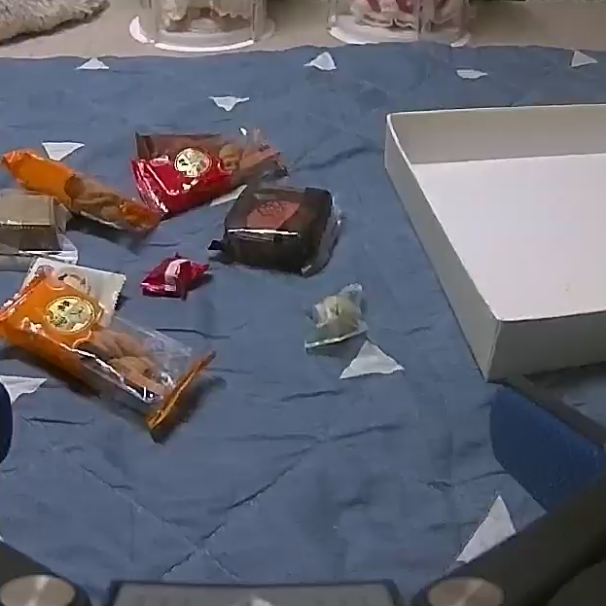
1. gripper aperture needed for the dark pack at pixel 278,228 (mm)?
about 80 millimeters
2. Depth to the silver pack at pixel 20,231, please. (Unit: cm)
about 49.4 centimeters
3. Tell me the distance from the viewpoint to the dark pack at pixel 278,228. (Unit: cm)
about 51.7 centimeters
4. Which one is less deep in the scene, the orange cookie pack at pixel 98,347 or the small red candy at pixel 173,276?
the orange cookie pack
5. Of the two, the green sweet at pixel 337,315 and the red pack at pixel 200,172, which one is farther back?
the red pack
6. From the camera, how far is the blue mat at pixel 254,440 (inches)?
about 15.0 inches
